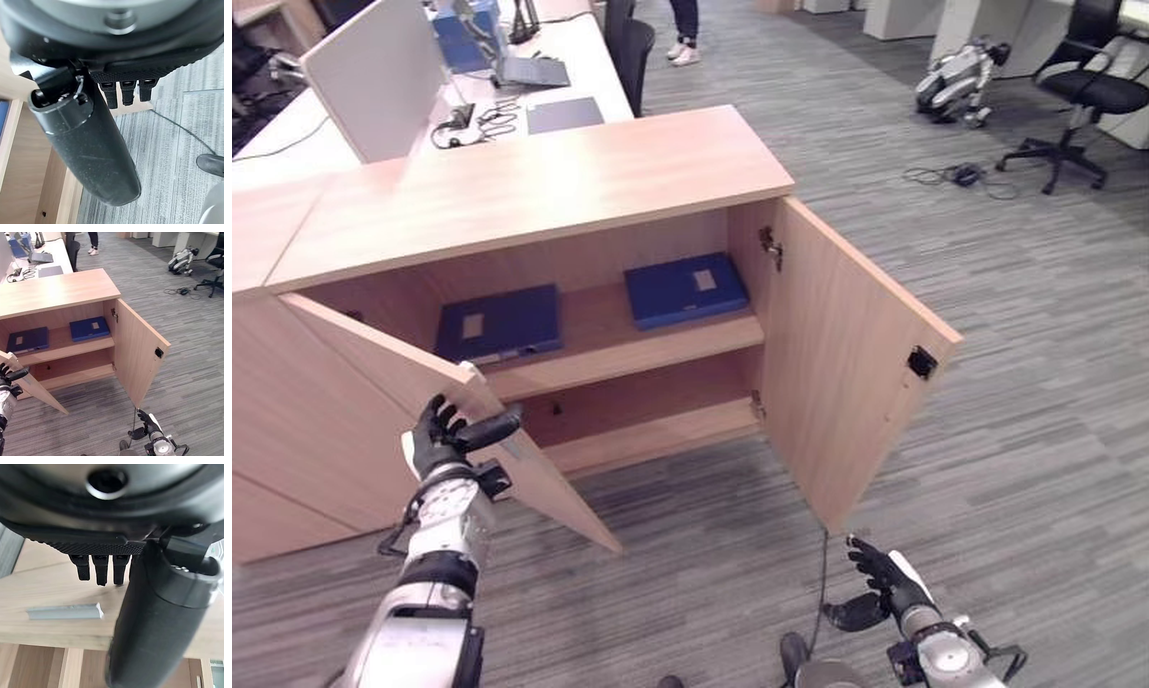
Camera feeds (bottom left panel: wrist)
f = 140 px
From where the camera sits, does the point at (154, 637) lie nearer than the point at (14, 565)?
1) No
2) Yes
2
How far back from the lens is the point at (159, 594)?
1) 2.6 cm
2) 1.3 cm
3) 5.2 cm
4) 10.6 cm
3
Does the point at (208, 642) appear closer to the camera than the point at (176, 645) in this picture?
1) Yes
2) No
2
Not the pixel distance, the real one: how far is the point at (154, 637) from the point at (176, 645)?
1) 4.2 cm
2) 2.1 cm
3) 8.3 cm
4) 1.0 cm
4
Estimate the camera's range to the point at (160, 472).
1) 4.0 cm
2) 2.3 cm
1
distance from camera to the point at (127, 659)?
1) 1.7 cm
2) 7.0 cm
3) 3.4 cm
2
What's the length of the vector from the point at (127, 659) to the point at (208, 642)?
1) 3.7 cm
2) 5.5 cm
2
